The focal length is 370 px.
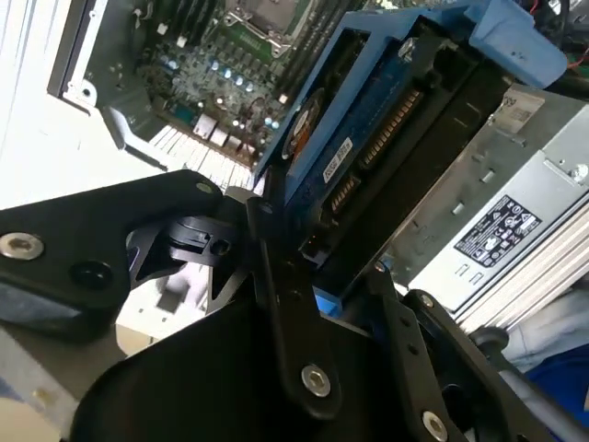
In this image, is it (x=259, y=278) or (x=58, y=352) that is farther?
(x=259, y=278)

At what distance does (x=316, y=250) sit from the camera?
0.382ft

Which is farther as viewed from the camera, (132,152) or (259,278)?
(132,152)

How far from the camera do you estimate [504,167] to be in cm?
31.7

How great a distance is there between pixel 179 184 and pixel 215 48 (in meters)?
0.333

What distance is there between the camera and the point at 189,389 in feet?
0.204

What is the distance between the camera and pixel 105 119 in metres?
0.276

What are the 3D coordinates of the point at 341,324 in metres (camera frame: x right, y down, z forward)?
(0.013, 0.027, 0.095)

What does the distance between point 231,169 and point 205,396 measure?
40.9 cm

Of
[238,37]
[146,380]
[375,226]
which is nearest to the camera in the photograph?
[146,380]

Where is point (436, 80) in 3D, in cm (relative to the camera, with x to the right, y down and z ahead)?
(3.7, -3.5, 9.3)

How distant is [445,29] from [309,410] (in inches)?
3.94

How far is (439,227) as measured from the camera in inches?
14.08

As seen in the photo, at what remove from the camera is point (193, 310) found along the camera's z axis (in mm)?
587

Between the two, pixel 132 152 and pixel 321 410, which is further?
pixel 132 152

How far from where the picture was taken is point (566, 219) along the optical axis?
12.78 inches

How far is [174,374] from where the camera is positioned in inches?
2.49

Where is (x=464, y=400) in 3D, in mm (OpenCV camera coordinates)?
(44, 47, 93)

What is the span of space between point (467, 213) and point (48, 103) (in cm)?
35.4

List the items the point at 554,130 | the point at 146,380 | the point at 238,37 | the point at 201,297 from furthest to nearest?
1. the point at 201,297
2. the point at 238,37
3. the point at 554,130
4. the point at 146,380

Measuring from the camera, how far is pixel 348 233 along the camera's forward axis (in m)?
0.113

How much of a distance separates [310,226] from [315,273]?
0.053 feet
